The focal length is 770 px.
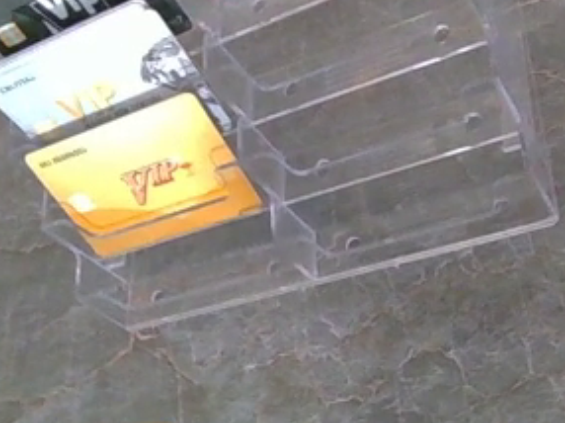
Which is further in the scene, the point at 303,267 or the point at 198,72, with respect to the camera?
the point at 303,267

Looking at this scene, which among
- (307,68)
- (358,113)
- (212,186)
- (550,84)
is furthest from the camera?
(307,68)

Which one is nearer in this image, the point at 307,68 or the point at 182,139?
the point at 182,139

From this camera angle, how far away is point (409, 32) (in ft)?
1.08

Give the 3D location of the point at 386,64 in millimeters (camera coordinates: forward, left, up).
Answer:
(331, -45, 64)

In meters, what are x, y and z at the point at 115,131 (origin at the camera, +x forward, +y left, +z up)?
(0.303, 0.062, 0.031)

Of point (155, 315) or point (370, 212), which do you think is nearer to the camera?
point (370, 212)

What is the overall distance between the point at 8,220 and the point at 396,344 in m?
0.25

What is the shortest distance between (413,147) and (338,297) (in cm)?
6.7

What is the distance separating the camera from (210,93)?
0.944 feet

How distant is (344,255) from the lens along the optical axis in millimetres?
306

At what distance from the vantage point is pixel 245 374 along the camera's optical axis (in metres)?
0.31

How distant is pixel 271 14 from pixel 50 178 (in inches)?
5.30

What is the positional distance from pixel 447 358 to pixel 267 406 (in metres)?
0.07

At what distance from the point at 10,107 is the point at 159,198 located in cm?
6.7

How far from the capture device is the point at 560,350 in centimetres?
24.5

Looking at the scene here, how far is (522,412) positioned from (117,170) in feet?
0.58

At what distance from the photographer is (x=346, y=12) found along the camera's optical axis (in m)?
0.36

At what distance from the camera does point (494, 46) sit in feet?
0.99

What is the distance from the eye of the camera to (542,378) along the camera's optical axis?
0.24m

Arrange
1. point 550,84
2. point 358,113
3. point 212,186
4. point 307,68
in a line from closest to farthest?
point 550,84 → point 212,186 → point 358,113 → point 307,68

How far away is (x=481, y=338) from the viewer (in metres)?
0.26

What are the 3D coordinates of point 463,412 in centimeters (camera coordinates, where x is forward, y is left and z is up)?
(25.7, -6.1, -6.7)
